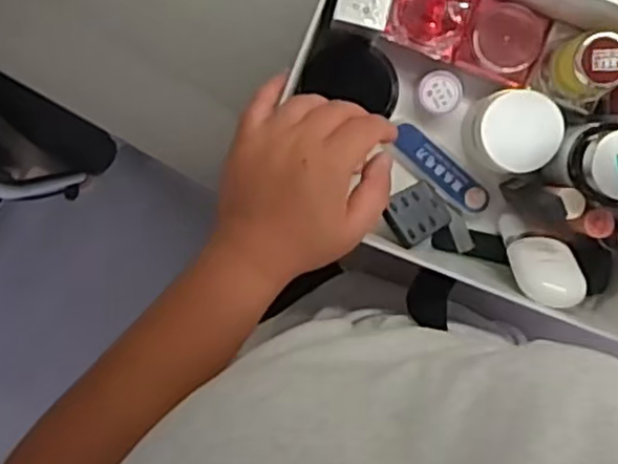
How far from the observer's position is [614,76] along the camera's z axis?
481 millimetres

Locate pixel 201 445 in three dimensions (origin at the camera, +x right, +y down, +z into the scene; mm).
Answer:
(-44, 85, 298)

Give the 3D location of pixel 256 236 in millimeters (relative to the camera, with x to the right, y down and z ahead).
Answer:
(-32, 2, 439)

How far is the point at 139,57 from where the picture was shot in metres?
0.574

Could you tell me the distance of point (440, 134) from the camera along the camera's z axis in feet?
1.873

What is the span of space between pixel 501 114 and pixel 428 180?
8.5 centimetres

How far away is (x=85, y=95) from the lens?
22.35 inches

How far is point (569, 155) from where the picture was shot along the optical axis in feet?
1.671

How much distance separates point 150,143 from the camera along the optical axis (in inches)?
23.16

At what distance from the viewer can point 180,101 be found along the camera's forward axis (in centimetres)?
58.5

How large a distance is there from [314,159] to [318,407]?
0.559ft

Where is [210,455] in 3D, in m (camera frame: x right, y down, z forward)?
(-0.040, 0.088, 0.294)

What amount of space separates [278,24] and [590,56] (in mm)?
239

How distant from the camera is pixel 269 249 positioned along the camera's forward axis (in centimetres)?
43.9

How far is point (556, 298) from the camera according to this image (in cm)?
50.4
